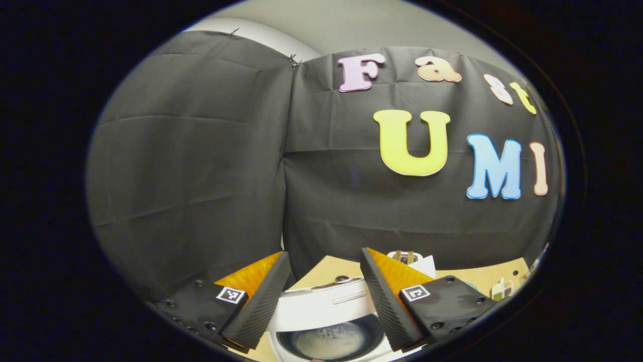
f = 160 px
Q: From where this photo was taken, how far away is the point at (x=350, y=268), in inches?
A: 26.2 in
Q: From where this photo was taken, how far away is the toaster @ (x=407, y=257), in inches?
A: 15.8 in
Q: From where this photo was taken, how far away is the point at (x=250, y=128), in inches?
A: 29.1 in
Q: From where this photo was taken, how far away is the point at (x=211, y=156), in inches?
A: 22.9 in
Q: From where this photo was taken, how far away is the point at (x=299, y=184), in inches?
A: 34.3 in
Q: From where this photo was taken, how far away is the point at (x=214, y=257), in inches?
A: 22.5 in
